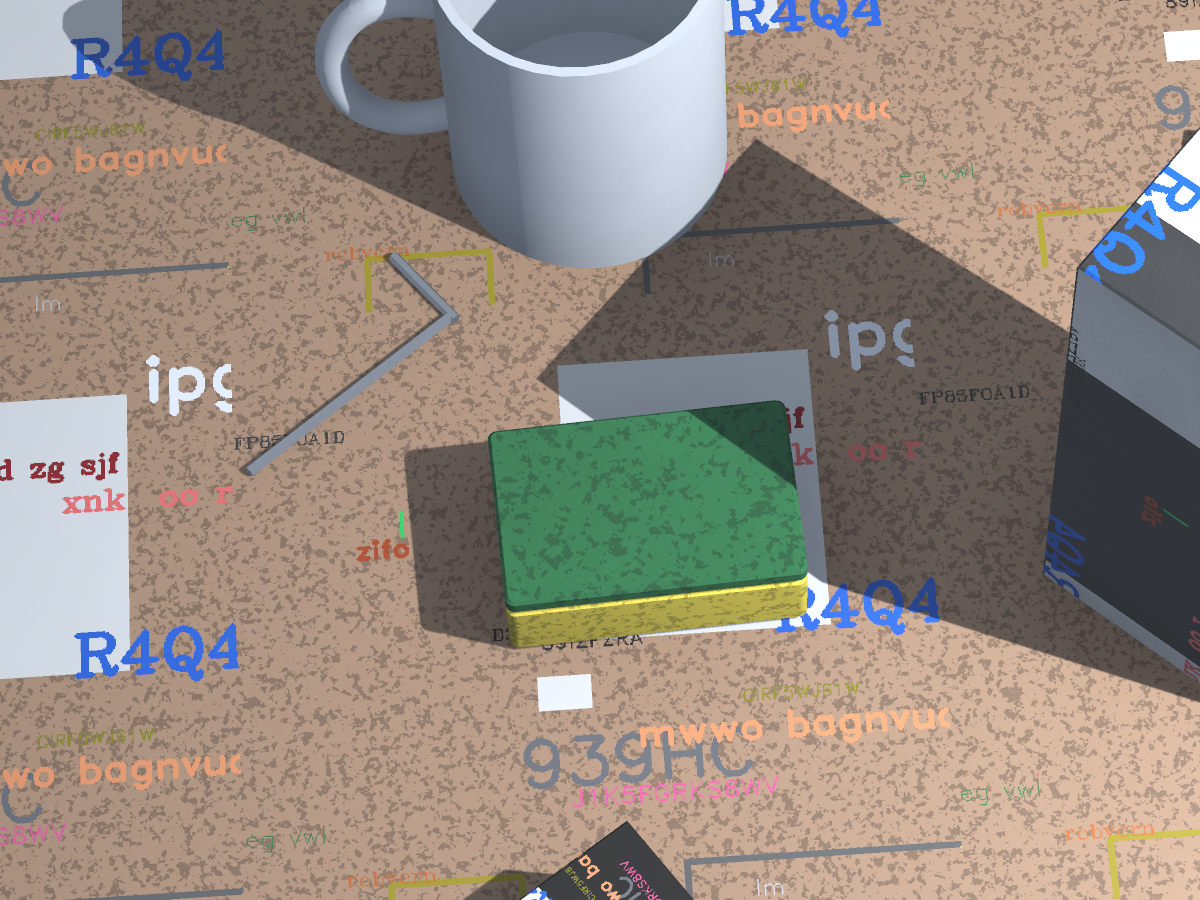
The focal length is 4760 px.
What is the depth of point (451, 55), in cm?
137.2
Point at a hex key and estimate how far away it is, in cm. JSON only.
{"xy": [373, 374], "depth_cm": 142.3}
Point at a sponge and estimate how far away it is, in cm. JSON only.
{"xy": [648, 523], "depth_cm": 136.6}
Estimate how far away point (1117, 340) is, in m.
1.24
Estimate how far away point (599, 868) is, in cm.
130.4
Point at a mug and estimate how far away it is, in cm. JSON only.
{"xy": [562, 128], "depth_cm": 136.8}
